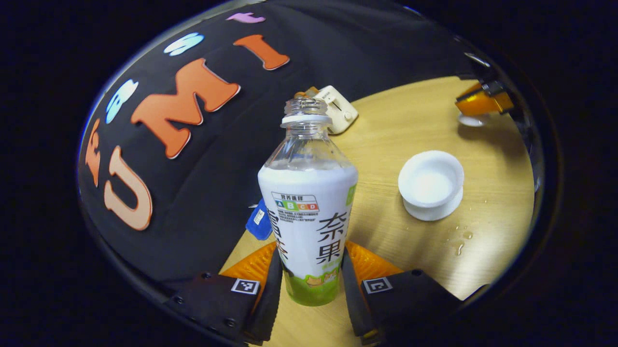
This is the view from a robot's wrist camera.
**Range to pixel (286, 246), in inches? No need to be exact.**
The camera is 3 in from pixel (286, 246).

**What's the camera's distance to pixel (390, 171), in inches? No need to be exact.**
It's 10 in away.

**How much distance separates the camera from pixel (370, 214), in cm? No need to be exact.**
It's about 21 cm away.

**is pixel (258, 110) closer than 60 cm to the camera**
yes

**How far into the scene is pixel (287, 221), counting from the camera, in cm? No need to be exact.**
About 8 cm from the camera.

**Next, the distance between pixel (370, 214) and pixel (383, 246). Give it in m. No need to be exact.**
It's about 0.06 m.

